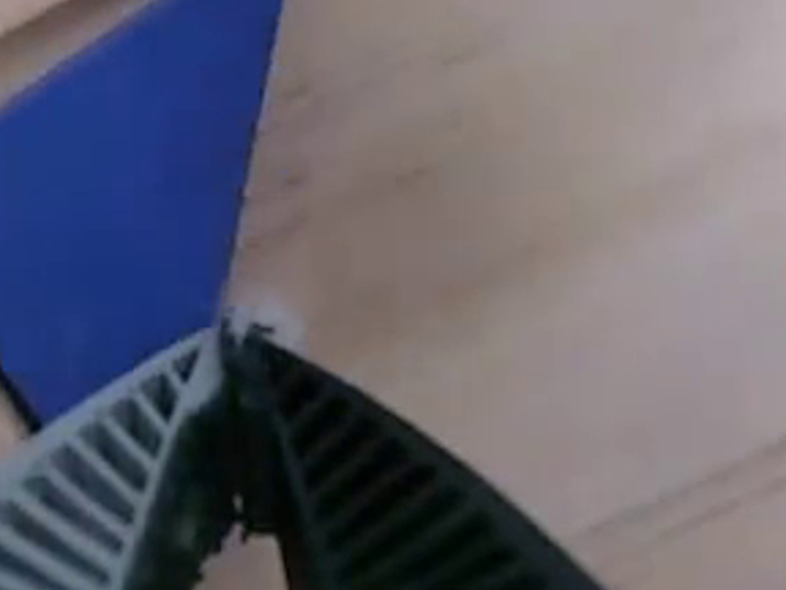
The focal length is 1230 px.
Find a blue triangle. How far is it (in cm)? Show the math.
Location: (105, 184)
Opposite edges: (78, 53), (228, 271)
Span in pixels = √((228 - 78)² + (271 - 53)²) = 265 px
Actual span ≈ 2.7 cm
Distance = focal length × actual span / span in pixels = 1230 × 2.7 / 265 = 12.5 cm
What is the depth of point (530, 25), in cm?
12.5
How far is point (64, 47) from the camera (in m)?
0.13
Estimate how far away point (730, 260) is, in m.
0.13
